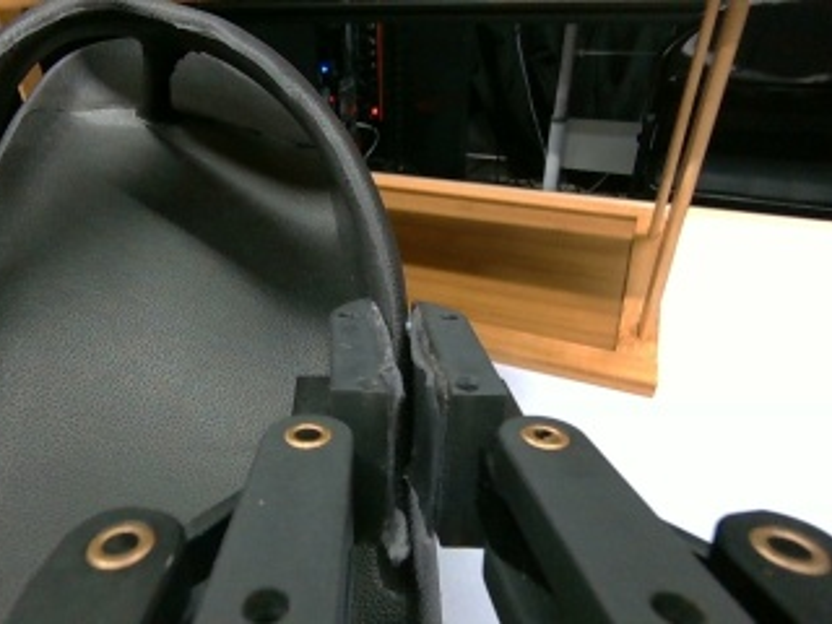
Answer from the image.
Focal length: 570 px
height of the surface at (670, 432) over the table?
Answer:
About 0.000 m.
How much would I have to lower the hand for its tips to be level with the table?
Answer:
About 0.128 m.
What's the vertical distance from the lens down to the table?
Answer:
About 0.197 m.
